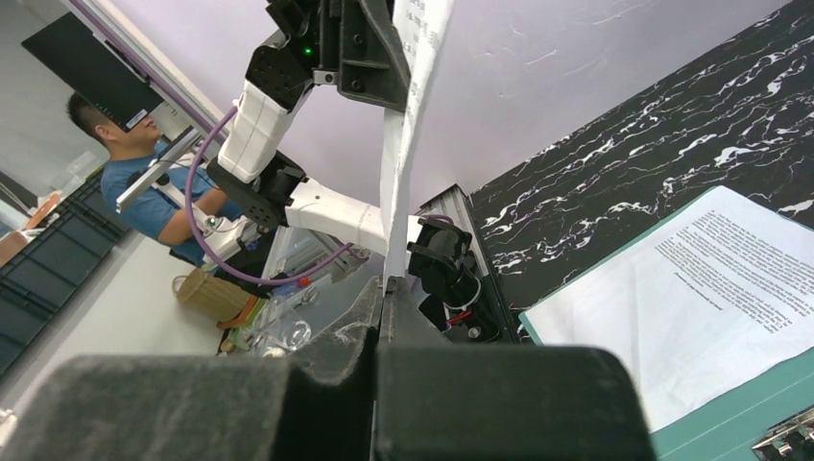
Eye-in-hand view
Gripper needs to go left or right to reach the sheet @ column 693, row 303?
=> Right
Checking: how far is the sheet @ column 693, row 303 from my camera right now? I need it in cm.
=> 45.1 centimeters
